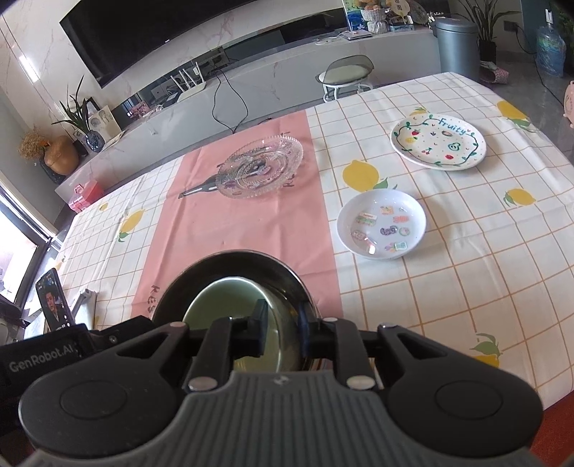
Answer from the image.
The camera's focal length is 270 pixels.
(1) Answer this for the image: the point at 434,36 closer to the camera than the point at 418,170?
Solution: No.
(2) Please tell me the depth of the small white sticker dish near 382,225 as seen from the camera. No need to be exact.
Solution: Roughly 11 in.
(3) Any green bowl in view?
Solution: Yes.
